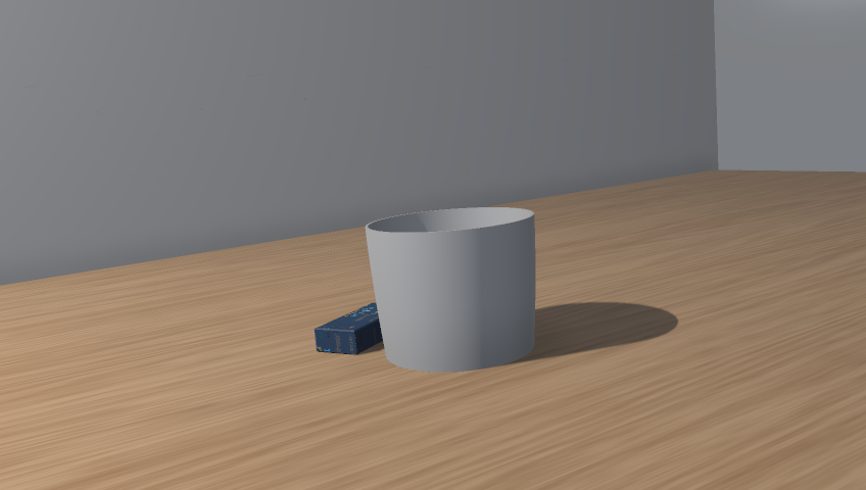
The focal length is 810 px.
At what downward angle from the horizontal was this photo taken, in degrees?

9

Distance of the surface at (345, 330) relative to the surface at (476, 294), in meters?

0.10

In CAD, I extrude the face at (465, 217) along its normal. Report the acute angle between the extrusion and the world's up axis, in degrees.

89

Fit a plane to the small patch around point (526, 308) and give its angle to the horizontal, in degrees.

86

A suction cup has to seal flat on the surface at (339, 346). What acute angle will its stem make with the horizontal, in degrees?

0

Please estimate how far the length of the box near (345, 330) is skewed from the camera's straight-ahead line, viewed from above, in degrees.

29

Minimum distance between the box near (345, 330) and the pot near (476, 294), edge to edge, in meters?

0.01

